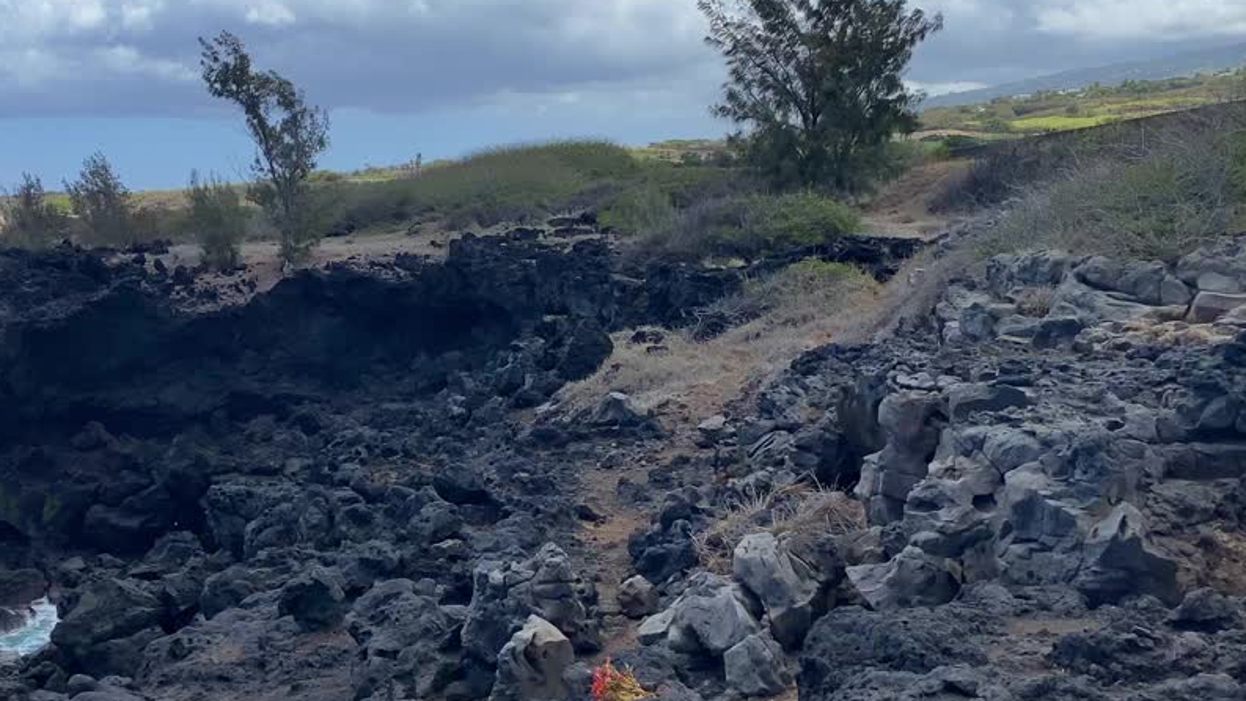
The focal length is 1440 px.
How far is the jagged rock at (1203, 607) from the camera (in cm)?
635.5
